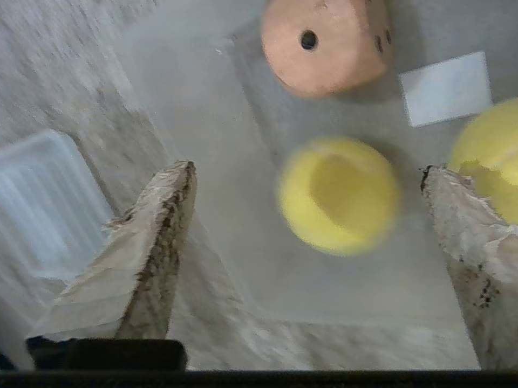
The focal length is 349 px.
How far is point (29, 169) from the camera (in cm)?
43.3
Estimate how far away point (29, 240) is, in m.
0.53
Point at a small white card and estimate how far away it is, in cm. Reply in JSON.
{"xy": [446, 89], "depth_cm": 18.5}
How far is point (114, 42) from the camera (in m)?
0.28
